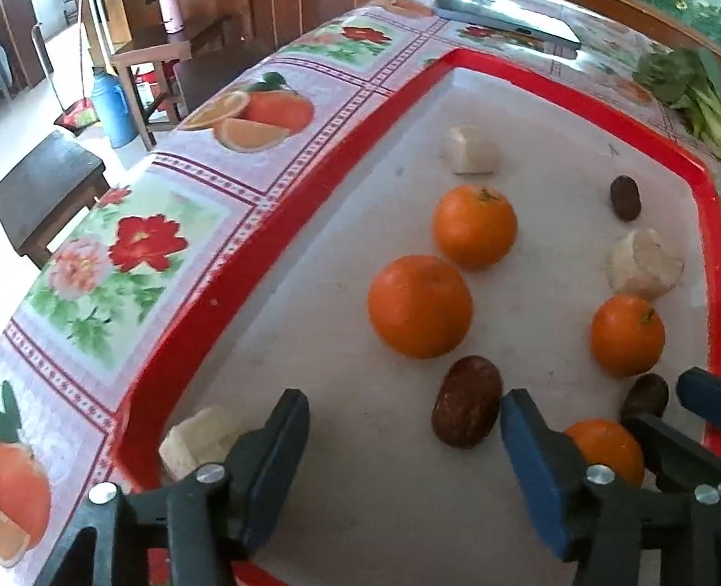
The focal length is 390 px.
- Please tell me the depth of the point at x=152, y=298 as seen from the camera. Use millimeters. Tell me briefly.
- The distance from the camera to the point at x=152, y=298 is 152 mm.
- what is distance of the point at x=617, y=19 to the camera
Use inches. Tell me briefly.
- In camera coordinates, the point at x=617, y=19 has a depth of 29.6 in.
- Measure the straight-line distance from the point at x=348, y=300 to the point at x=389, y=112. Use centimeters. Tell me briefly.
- From the point at x=348, y=300 to the point at x=389, y=112 it is 10.4 cm.
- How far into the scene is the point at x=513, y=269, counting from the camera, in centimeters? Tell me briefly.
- The distance between the lens and the point at x=513, y=269 is 16.2 cm.
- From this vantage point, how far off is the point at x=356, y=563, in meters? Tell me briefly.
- The point at x=356, y=563 is at a depth of 0.104 m.
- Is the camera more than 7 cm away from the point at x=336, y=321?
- yes
